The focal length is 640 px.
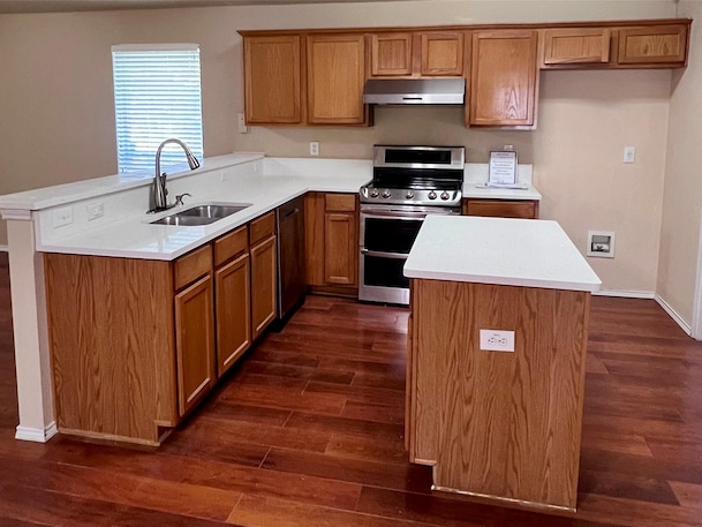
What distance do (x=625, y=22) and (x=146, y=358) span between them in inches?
148

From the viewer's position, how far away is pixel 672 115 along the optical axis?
4572 mm

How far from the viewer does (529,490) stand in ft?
7.57

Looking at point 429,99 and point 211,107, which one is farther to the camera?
point 211,107

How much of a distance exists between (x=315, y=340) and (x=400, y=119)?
2026 millimetres

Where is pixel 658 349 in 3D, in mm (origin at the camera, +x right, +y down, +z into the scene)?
(1837, 516, 3815)

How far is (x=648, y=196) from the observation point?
4787mm

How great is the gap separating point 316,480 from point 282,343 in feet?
5.03

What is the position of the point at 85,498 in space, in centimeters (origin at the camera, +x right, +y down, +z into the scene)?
(-97, 86, 235)

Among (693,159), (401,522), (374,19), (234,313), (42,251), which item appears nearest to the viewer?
(401,522)

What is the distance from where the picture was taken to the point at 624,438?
9.11ft

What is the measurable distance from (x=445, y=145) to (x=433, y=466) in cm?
312

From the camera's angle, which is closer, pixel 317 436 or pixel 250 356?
pixel 317 436

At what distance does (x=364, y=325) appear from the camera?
4266 mm

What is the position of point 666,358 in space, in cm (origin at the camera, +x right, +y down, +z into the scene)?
(182, 55, 369)

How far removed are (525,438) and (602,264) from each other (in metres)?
3.05

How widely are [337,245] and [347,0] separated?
6.22 ft

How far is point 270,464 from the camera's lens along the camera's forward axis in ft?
8.48

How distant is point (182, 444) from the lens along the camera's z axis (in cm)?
273

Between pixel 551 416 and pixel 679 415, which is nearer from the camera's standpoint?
pixel 551 416

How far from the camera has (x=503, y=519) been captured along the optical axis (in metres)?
2.24

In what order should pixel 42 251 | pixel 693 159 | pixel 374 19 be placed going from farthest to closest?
pixel 374 19, pixel 693 159, pixel 42 251

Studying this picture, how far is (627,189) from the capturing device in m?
4.80
